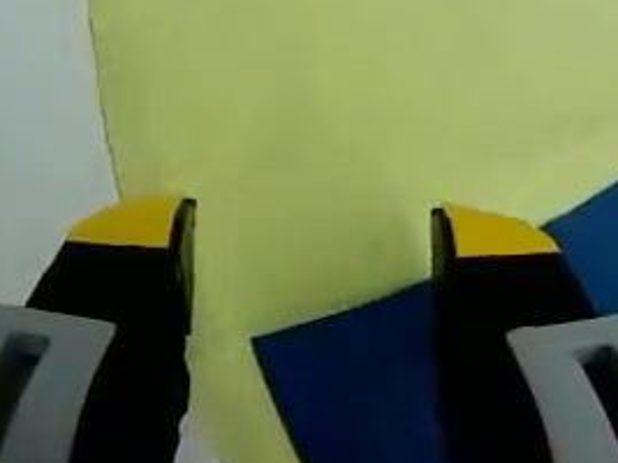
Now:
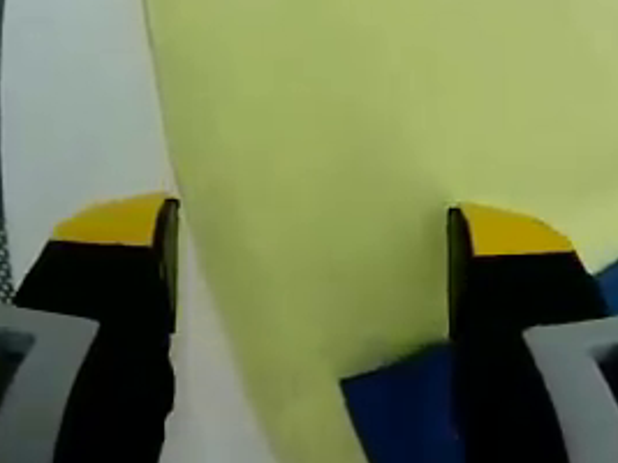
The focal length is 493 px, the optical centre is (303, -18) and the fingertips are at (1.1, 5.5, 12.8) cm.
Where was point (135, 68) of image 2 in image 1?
[81, 75]
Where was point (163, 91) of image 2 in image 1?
[108, 97]
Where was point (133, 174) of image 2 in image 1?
[80, 180]
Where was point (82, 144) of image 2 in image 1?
[34, 149]
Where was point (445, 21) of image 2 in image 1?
[372, 22]
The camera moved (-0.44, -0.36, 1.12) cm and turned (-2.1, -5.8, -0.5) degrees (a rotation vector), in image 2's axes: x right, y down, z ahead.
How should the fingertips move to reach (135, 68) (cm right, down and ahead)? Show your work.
In image 1: (81, 75)
Lens distortion: too large to triangulate
Depth by eye: about 16.1 cm
Right of the camera: about -5.8 cm
Down from the camera: about 3.0 cm
Offset = (right, down, depth) - fingertips = (-5.8, 3.0, 16.1) - (1.1, 5.5, 12.8) = (-6.9, -2.5, 3.3) cm
If I closed now, would that point be between the fingertips? no
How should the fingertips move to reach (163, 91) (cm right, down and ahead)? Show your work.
In image 1: (108, 97)
Lens distortion: too large to triangulate
Depth by eye: about 15.3 cm
Right of the camera: about -4.6 cm
Down from the camera: about 3.6 cm
Offset = (right, down, depth) - fingertips = (-4.6, 3.6, 15.3) - (1.1, 5.5, 12.8) = (-5.7, -1.9, 2.5) cm
If I closed now, would that point be between the fingertips? no
